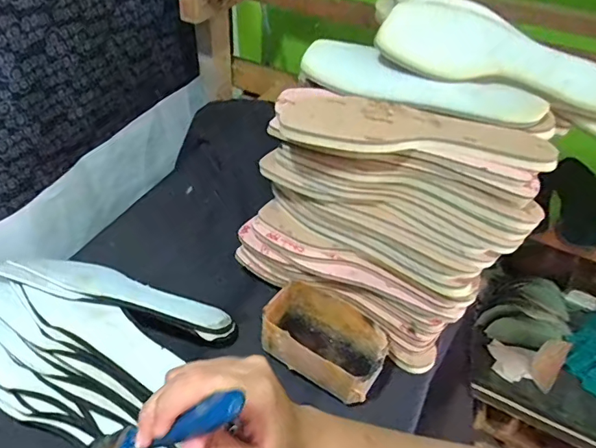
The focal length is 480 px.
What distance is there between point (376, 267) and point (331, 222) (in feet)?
0.223

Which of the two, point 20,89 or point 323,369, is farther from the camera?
point 20,89

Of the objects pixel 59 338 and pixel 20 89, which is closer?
pixel 59 338

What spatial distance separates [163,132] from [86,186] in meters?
0.214

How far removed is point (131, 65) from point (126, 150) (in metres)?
0.156

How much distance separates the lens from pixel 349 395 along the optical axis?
0.473 m

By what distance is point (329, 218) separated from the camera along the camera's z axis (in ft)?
1.664

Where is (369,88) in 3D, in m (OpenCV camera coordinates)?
(0.076, -0.147, 0.546)

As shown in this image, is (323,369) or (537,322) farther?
(537,322)

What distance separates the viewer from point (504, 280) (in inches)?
37.78

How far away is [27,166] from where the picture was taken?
0.712 m

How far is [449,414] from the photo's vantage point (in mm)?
981

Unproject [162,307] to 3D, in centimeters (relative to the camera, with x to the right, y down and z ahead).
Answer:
(-15.3, 9.4, 52.1)

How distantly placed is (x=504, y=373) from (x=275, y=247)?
533 mm

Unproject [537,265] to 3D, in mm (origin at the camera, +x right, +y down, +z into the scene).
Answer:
(482, 87, 1021)

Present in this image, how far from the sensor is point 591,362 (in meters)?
0.857

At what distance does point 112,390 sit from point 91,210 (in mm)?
509

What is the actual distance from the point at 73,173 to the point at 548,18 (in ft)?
2.559

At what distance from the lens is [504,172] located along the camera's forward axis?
438 mm

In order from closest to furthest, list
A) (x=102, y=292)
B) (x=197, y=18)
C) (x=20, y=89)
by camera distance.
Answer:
(x=102, y=292) → (x=20, y=89) → (x=197, y=18)

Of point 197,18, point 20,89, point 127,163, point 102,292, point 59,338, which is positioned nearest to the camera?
point 59,338

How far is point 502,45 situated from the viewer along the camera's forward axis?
555 millimetres

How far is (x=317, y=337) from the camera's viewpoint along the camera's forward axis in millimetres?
547
